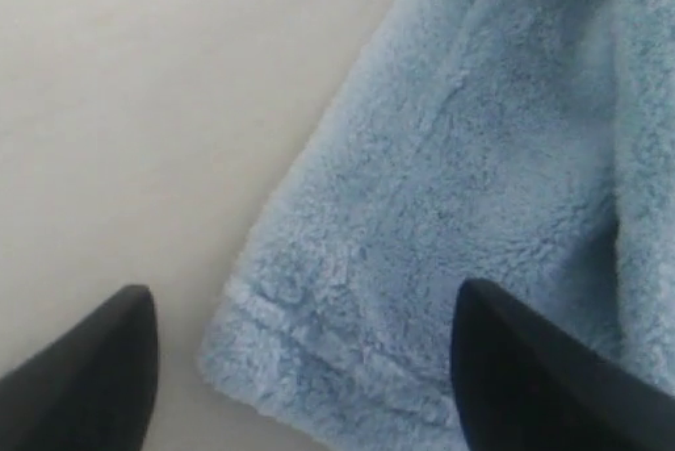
distance from camera to the towel located at (522, 136) = 15.8 cm.
pre-approach TCP alignment for the towel located at (522, 136) = Right 5.1 cm, up 2.8 cm.
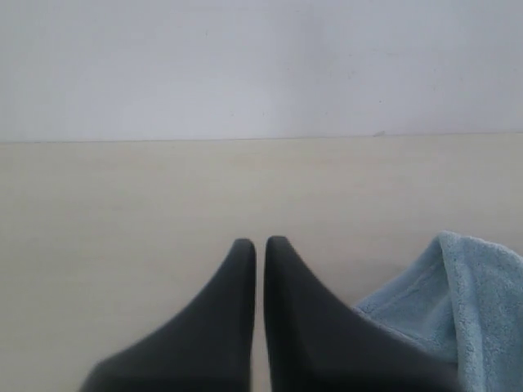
distance from camera to the towel located at (440, 314) = 36.5 cm.
pre-approach TCP alignment for the towel located at (440, 314) = Right 16.0 cm, down 17.1 cm.
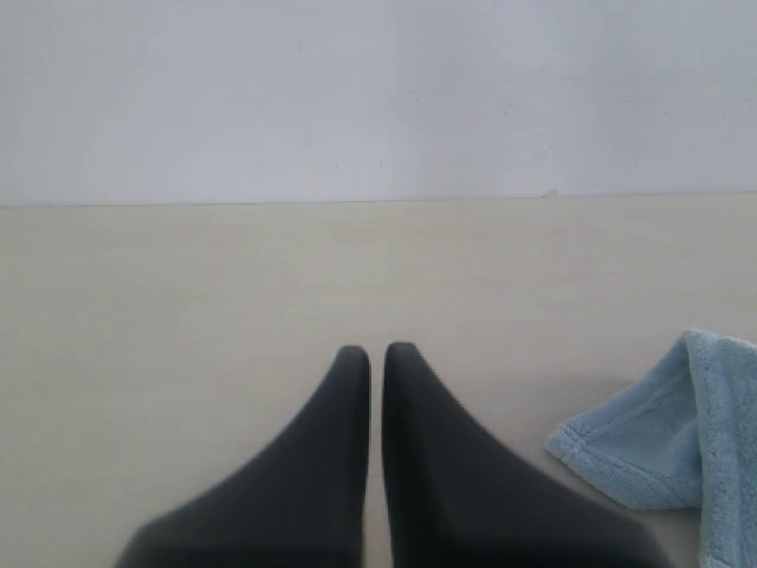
distance from camera to the towel located at (671, 444) = 37.1 cm.
pre-approach TCP alignment for the towel located at (671, 444) = Right 18.4 cm, down 16.8 cm.
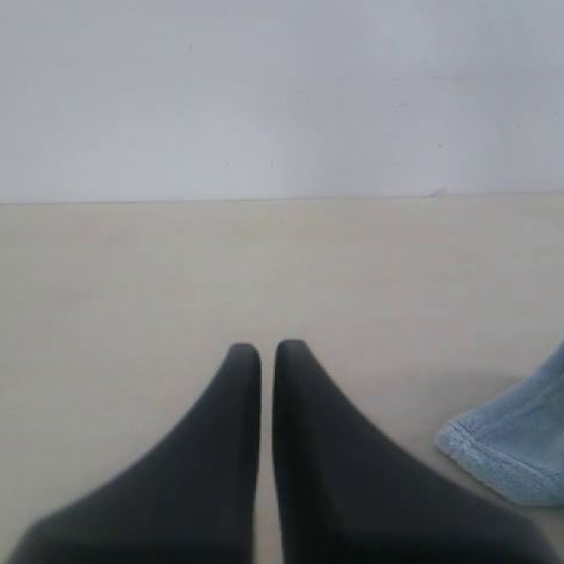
distance from camera to the towel located at (559, 441) = 37.2 cm.
pre-approach TCP alignment for the towel located at (559, 441) = Right 18.4 cm, down 16.9 cm.
